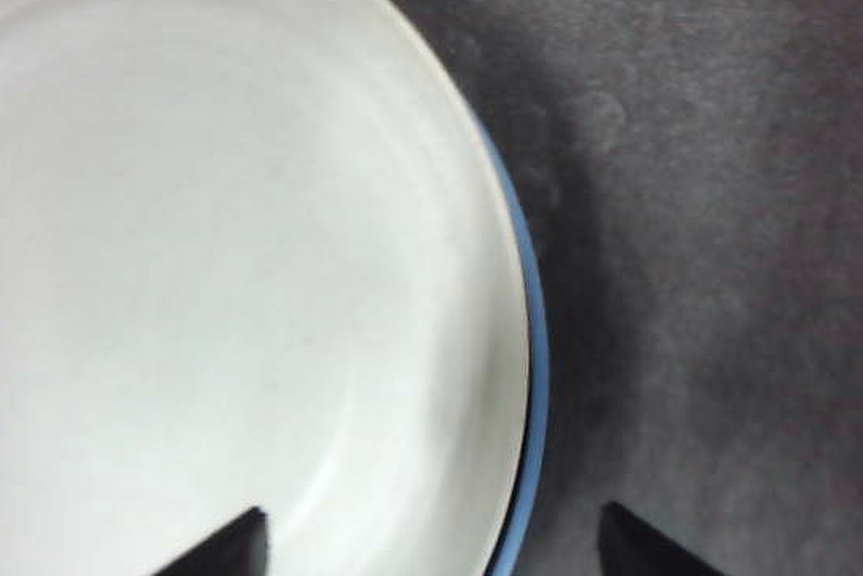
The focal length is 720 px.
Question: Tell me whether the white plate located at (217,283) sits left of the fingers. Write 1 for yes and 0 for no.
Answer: 1

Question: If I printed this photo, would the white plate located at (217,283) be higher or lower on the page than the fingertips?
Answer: higher

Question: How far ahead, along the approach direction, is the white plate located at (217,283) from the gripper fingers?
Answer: ~3.1 in

